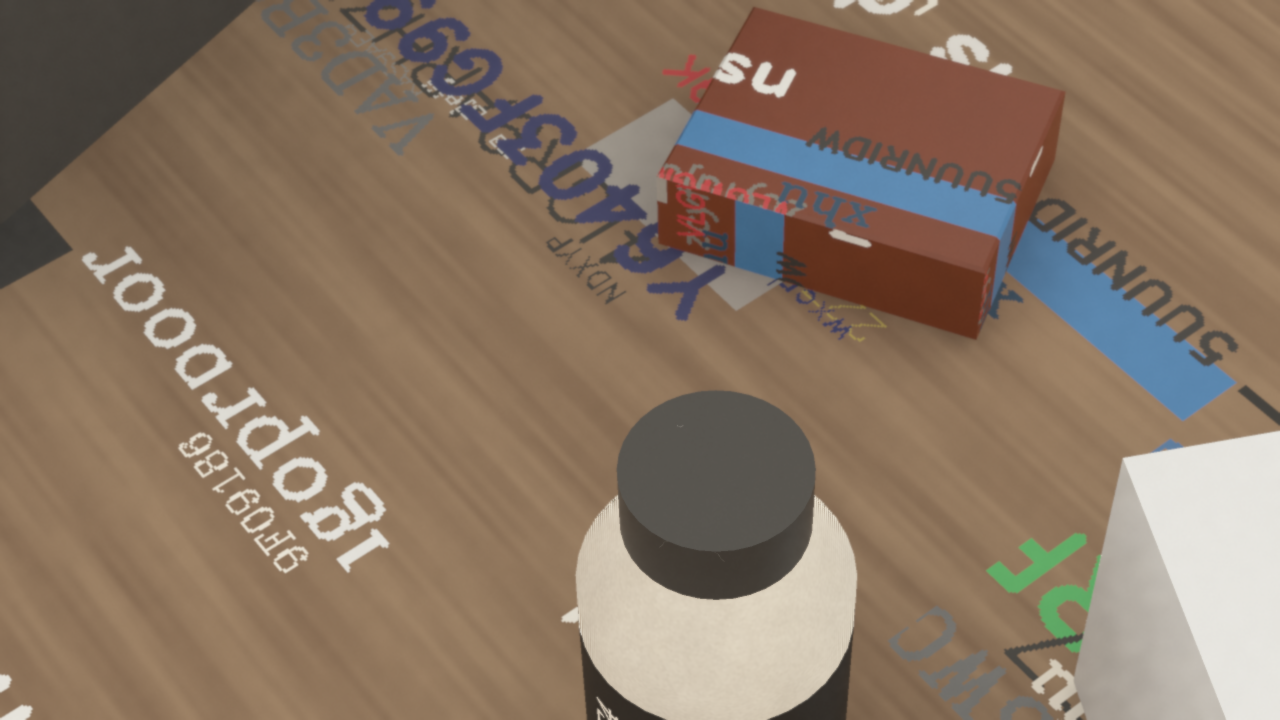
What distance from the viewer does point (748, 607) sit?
0.36 m

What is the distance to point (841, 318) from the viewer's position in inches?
19.73

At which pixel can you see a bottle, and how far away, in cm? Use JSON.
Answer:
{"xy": [716, 573], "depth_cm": 35.7}

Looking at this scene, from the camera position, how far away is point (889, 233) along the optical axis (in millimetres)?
485

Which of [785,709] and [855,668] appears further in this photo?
[855,668]

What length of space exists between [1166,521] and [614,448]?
133 mm

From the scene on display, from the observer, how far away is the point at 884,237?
1.590 ft

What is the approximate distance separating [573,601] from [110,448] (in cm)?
10.2

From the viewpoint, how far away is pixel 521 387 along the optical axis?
492 millimetres

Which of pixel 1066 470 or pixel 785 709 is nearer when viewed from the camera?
pixel 785 709

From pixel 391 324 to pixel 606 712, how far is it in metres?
0.14

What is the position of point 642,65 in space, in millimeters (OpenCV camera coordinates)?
(1, -67, 549)

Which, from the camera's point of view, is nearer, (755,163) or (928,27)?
(755,163)

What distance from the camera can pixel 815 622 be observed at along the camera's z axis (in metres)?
0.37

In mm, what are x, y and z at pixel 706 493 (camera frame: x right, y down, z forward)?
(10, 20, 359)

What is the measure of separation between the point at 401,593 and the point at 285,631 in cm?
2.3

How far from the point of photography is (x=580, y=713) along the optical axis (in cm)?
44.4

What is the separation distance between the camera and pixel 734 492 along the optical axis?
0.36 metres
